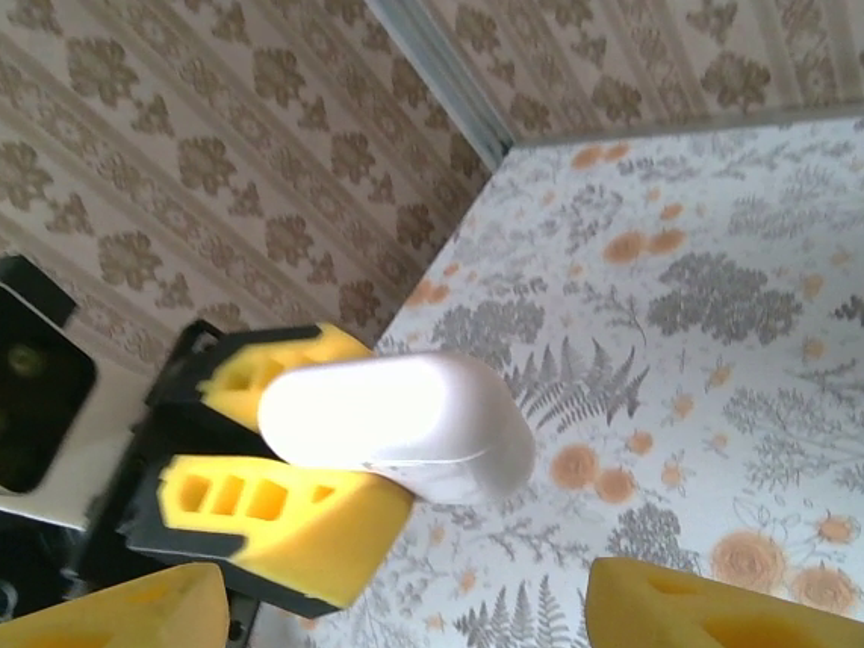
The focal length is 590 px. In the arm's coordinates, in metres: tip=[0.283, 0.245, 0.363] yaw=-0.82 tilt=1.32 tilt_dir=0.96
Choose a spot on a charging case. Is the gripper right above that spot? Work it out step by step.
Charging case: pixel (433, 423)
Where the gripper would land: below the image
Offset right in the image ≈ 0.005 m
Offset up in the image ≈ 0.032 m
Image right, in the arm's axes = (cos(yaw), sin(yaw)) = (cos(-0.82), sin(-0.82)) = (0.682, -0.731)
Image up, in the arm's axes = (-sin(yaw), cos(yaw)) = (0.731, 0.682)
Move = offset right × image right + offset up × image up = 0.005 × (0.682, -0.731) + 0.032 × (0.731, 0.682) = (0.027, 0.018) m
Goal = tip + move = (0.283, 0.245) + (0.027, 0.018) = (0.310, 0.263) m
Distance to move = √(0.027² + 0.018²) = 0.032 m
Lined up (within 0.02 m)? 0.032 ≥ 0.02, so no
